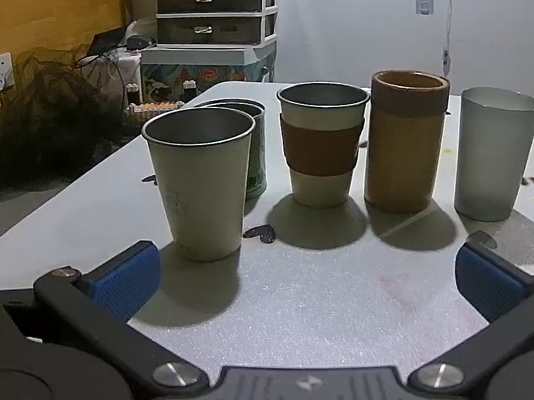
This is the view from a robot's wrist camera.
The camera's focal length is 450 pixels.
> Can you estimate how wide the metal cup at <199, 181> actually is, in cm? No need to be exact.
Looks like 7 cm.
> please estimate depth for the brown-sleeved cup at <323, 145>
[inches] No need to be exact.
15 in.
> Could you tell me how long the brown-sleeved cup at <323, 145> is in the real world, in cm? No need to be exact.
12 cm.
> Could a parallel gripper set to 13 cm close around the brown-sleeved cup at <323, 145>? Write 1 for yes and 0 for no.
1
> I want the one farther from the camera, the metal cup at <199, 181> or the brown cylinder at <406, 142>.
Looks like the brown cylinder.
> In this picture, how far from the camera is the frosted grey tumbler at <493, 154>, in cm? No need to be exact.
36 cm or so.
